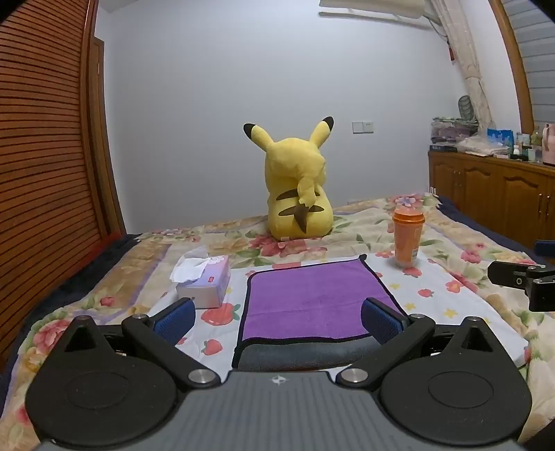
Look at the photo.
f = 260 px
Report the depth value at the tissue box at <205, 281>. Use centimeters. 50.7
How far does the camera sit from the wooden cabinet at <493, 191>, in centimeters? 115.0
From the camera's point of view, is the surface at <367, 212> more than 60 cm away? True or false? True.
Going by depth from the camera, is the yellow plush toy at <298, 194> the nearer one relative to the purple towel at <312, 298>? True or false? False.
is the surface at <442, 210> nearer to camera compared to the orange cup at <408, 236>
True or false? False.
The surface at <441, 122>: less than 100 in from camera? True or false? True.
